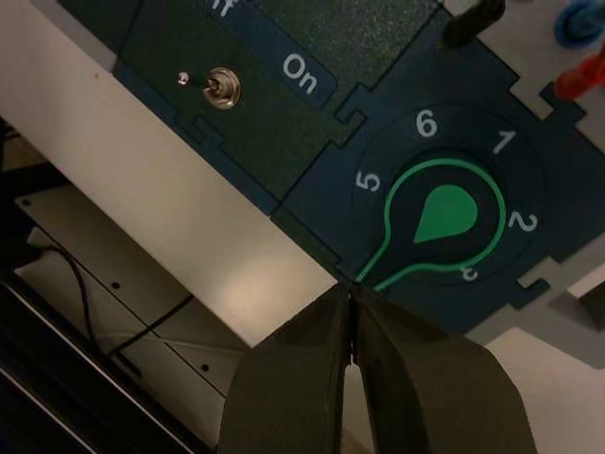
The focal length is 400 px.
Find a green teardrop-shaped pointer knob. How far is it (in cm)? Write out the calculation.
Position in the image: (440, 220)
Edges: (420, 216), (475, 204)
Apparent size = √((475 - 420)² + (216 - 204)²) = 56 px
Real size ≈ 1.9 cm
Depth = focal length × real size / apparent size = 400 × 1.9 / 56 = 13.6 cm
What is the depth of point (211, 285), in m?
0.322
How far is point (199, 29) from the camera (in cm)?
16.6
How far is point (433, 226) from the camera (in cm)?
14.4
